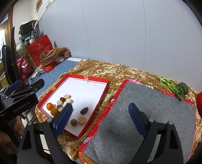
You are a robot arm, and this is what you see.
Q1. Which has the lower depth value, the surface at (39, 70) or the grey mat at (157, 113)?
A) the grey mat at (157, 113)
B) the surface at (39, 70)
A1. A)

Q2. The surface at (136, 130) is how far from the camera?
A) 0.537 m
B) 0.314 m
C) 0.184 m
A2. C)

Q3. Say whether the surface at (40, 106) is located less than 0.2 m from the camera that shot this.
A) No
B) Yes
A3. A)

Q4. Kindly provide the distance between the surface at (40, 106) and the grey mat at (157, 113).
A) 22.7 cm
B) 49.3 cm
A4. B)

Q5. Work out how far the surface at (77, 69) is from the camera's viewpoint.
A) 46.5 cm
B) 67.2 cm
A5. A)

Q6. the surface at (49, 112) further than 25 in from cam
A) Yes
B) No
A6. B)

